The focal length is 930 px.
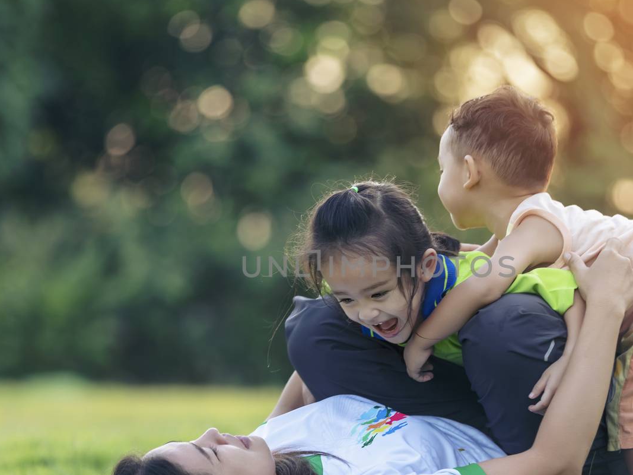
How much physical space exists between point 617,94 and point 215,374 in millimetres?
8888

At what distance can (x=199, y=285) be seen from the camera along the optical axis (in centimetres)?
1667

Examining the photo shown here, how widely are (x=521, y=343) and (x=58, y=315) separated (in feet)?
48.6

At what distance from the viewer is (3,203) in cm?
1768

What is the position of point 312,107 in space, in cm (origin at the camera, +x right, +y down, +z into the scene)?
(-7, -227, 1642)

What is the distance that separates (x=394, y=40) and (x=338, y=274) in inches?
580

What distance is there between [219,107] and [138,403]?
7.87 meters

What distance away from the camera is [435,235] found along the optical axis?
2.94 meters

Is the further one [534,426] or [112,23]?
[112,23]

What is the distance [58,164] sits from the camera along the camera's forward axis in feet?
59.1

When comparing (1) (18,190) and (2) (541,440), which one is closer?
(2) (541,440)

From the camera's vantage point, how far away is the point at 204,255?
15886mm

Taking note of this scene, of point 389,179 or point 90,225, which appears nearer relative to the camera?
point 389,179

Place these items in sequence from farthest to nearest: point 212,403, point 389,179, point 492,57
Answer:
point 492,57, point 212,403, point 389,179

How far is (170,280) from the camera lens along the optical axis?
1525 centimetres

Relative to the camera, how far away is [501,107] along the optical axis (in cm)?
298

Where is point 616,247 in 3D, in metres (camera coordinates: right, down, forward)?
(0.88, 0.03, 2.70)

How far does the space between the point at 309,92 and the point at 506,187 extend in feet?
45.1

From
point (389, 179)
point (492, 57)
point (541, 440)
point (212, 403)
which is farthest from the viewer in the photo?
point (492, 57)

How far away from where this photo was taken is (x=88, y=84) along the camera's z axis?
16.8 metres

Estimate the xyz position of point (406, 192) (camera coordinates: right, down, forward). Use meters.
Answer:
(0.29, -0.15, 2.99)

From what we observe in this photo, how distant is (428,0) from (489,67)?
5.27ft

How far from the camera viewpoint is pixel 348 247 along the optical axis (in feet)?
8.78
